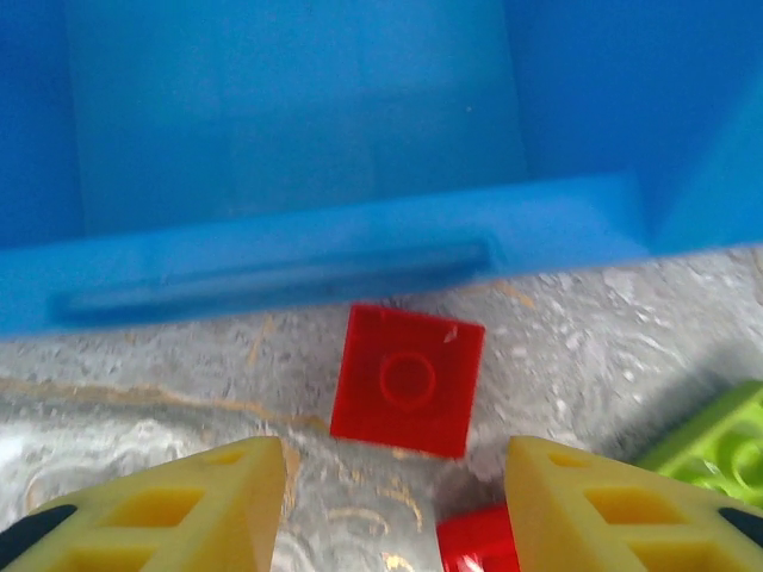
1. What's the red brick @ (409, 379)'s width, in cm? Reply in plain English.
The red brick @ (409, 379) measures 3.1cm across.
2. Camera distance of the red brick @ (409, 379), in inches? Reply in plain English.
The red brick @ (409, 379) is at a depth of 4.3in.
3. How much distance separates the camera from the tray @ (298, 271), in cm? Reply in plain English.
Measured from the camera, the tray @ (298, 271) is 8.0cm away.
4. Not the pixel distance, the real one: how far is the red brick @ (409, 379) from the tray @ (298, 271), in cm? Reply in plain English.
Taking depth into account, the red brick @ (409, 379) and the tray @ (298, 271) are 4.4cm apart.
